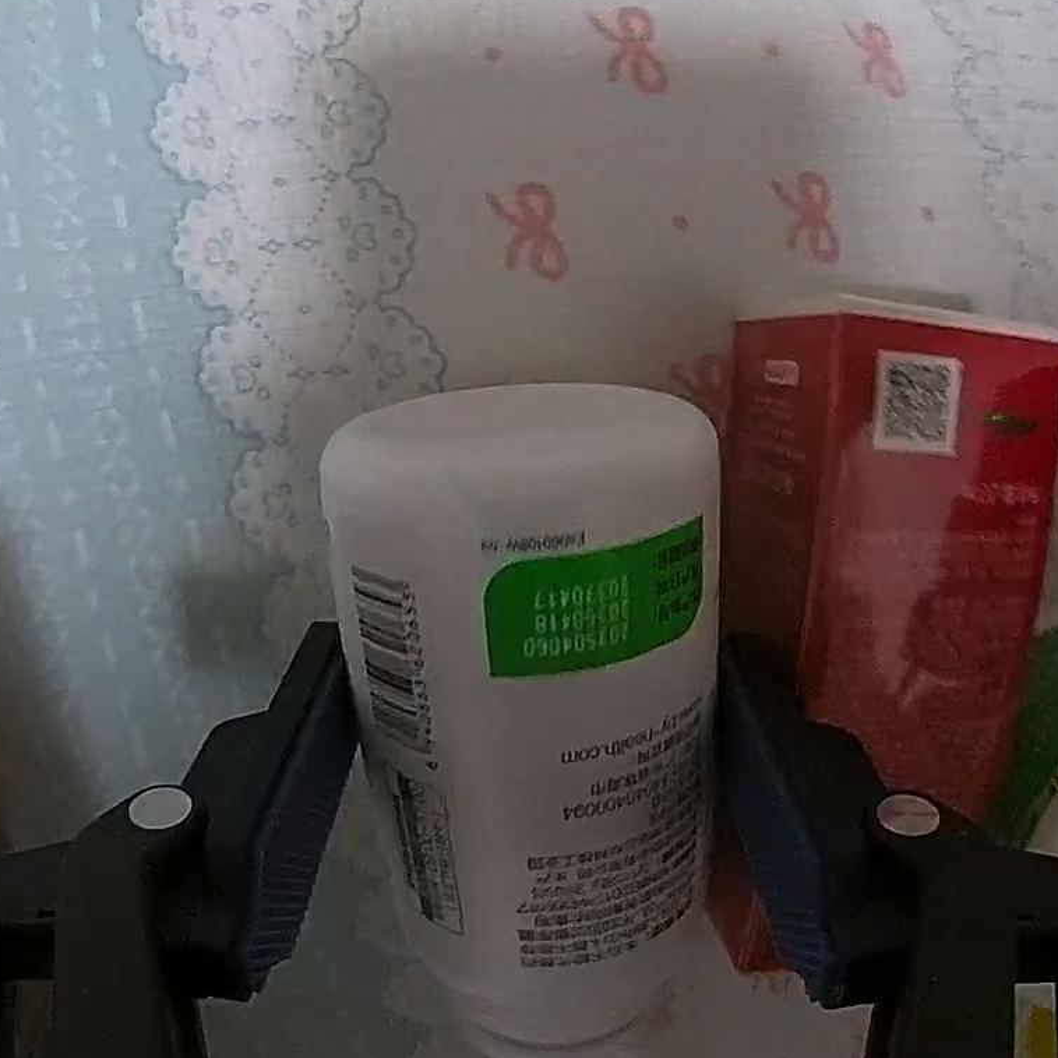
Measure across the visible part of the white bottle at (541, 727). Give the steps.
Physical size ~ 4.1 cm
Edge pixels: (362, 727), (709, 727)
Apparent size = 709 - 362 = 347 px
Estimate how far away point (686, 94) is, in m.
0.126
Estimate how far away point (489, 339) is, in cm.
12.5
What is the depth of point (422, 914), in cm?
10.1
